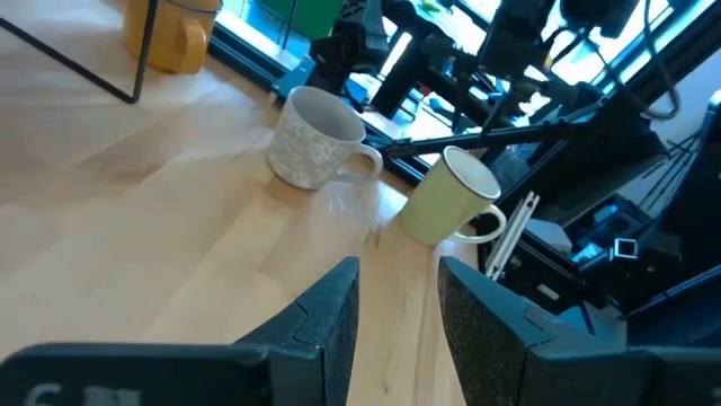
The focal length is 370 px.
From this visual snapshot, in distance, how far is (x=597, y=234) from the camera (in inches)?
110.03

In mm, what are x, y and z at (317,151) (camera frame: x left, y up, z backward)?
(54, 64, -424)

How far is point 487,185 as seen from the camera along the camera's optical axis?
0.49 m

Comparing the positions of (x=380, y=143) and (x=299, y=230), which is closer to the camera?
(x=299, y=230)

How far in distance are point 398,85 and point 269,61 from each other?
0.54m

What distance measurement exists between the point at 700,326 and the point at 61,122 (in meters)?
3.15

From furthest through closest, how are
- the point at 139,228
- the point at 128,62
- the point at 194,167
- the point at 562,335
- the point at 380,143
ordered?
the point at 380,143, the point at 128,62, the point at 194,167, the point at 139,228, the point at 562,335

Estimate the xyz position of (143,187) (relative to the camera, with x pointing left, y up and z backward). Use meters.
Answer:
(0.214, 0.019, -0.352)

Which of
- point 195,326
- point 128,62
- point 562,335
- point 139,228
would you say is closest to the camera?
point 562,335

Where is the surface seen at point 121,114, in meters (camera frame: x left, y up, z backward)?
(0.268, 0.102, -0.399)

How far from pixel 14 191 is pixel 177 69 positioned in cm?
25.0

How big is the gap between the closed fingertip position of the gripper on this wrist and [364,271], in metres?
0.33

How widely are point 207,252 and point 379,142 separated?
14.02 inches

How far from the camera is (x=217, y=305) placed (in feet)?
1.04

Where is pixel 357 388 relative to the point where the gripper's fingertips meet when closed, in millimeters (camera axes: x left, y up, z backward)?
(15, -147, -222)

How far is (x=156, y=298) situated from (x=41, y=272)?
3.06 inches

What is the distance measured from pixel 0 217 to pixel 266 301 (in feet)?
0.69

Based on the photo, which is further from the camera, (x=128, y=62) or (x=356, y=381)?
(x=128, y=62)

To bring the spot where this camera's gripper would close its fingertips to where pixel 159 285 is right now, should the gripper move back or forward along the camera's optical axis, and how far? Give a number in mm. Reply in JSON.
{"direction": "forward", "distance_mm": 190}

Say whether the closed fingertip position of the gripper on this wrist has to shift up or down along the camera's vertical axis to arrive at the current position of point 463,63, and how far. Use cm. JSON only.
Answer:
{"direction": "up", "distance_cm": 18.7}

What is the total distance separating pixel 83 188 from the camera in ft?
1.05

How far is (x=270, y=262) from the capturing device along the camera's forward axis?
0.38m

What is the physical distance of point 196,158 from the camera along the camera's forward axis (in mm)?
415

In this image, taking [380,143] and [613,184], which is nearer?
[380,143]

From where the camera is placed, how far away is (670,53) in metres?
0.45

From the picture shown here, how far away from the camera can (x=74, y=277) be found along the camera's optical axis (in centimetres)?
27.1

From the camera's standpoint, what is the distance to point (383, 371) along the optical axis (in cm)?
35.9
